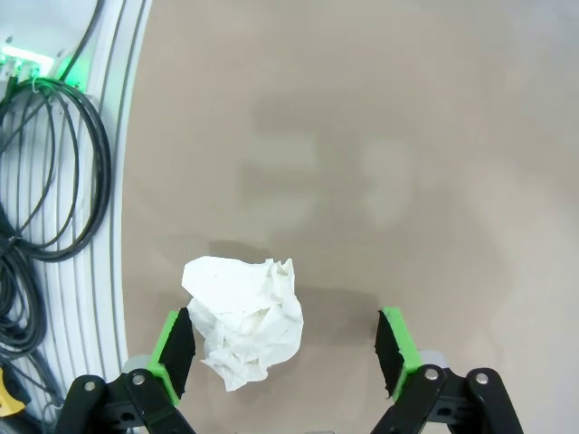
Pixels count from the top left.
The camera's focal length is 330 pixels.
### Report the depth value at the crumpled paper at [246, 330]. Report lengths in inches. A rough figure will do.
Relative to the camera, the crumpled paper at [246, 330] sits at a depth of 5 inches.

### Could you work out the distance between the desk at [407, 136] and the crumpled paper at [246, 330]? Report lengths in inches. A rough figure will do.
A string stretched from the desk at [407, 136] to the crumpled paper at [246, 330] would measure 4 inches.

### what is distance between the surface at [306, 81] and the surface at [529, 274]
Report lengths in inches. A rough figure will do.
The actual distance between the surface at [306, 81] and the surface at [529, 274] is close to 6 inches.

### The surface at [306, 81] — depth? Report lengths in inches. A rough figure will do.
The surface at [306, 81] has a depth from the camera of 5 inches.

### i need the depth for the desk at [407, 136]
Report lengths in inches. A rough figure will do.
The desk at [407, 136] appears at a camera distance of 5 inches.

### What is the depth value of the surface at [479, 293]? Report lengths in inches. A rough figure will do.
Looking through the camera, the surface at [479, 293] is about 5 inches away.

